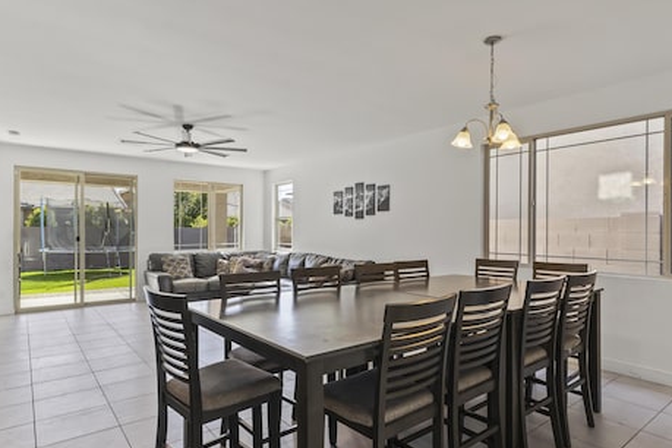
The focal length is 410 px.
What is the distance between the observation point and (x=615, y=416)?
277 centimetres

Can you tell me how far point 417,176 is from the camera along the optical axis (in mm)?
5404

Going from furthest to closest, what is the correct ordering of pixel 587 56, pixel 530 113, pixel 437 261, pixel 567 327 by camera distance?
pixel 437 261
pixel 530 113
pixel 587 56
pixel 567 327

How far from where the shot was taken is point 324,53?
307 cm

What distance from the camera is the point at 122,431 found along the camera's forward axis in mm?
2663

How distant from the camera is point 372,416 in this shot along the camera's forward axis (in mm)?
1595

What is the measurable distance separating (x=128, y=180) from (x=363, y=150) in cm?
415

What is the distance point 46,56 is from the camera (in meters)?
3.15

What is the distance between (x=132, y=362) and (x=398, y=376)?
3.35 m

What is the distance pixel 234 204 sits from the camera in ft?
28.3

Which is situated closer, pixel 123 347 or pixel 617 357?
pixel 617 357

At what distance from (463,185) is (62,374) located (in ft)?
14.7

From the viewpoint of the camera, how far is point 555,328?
2.40 meters

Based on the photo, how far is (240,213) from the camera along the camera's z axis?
8.66 metres

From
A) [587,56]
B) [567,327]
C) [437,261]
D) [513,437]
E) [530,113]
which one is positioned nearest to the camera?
[513,437]

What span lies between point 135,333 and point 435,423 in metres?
4.44

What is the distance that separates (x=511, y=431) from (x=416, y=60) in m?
2.59

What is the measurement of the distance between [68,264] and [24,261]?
1.83 ft

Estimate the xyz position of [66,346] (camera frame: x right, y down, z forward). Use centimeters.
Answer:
(-295, 135, 457)

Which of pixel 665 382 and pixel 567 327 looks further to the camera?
pixel 665 382

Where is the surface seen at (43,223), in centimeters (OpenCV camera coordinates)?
(-454, 0, 655)

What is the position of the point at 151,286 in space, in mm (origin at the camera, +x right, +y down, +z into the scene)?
(-2949, 1007, 6675)

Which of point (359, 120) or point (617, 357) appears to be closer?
point (617, 357)
